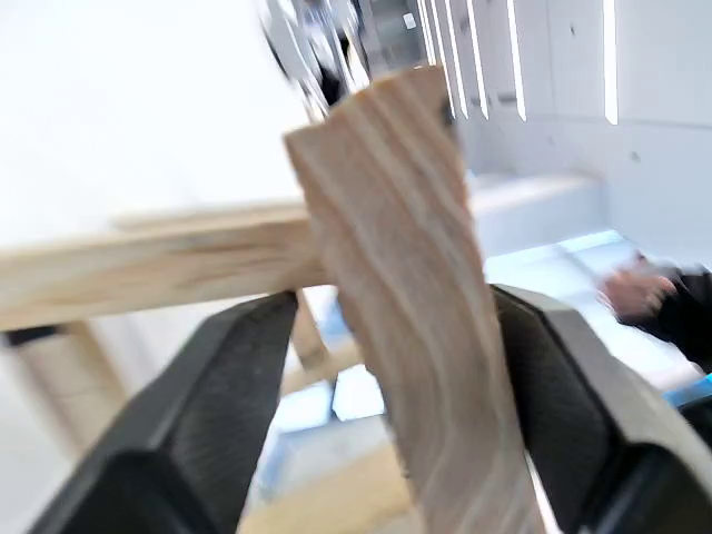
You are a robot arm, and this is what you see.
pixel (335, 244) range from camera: 7.5 cm
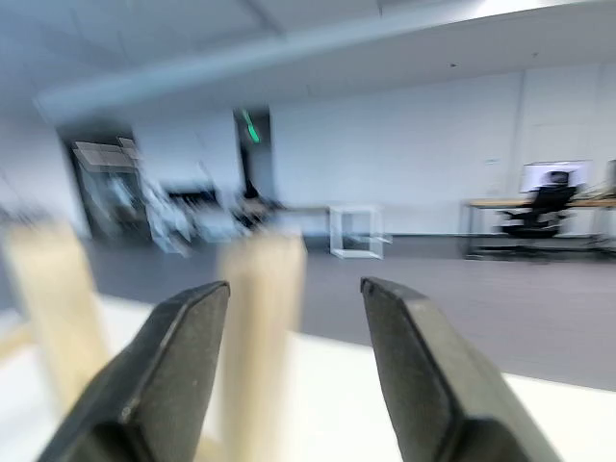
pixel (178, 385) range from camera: 6.5 cm
